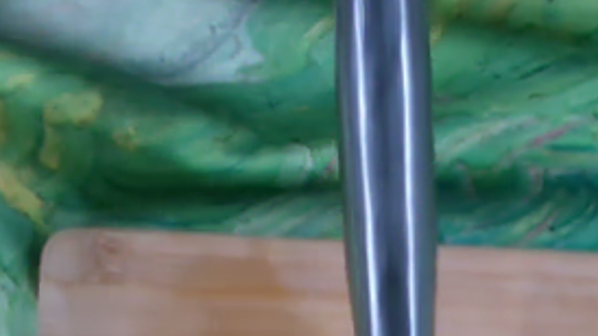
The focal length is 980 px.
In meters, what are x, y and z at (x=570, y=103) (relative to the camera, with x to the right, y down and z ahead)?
(0.091, -0.022, 0.326)

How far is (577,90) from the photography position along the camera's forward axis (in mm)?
326

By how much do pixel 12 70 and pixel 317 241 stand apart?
112 mm

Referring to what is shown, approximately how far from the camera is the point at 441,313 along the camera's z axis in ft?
1.08

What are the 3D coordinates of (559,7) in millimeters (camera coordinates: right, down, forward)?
(94, -58, 354)

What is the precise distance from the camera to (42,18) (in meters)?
0.37

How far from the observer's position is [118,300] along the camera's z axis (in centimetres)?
34.1

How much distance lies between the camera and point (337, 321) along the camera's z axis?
13.05 inches

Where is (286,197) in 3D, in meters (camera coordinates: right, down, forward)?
(-0.004, 0.010, 0.344)

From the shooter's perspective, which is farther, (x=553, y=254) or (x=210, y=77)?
(x=210, y=77)

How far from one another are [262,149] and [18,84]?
0.261ft

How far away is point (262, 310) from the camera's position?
33.5 cm

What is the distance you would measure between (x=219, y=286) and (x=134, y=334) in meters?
0.03

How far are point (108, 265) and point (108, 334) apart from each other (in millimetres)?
24

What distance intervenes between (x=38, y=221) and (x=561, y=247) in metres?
0.18

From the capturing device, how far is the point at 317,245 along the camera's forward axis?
13.23 inches

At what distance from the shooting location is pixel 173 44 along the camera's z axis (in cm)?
36.0

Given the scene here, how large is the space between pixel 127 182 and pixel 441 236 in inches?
4.32

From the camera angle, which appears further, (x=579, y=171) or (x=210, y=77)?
(x=210, y=77)

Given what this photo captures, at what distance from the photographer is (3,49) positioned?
342 millimetres

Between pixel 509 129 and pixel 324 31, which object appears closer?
pixel 509 129
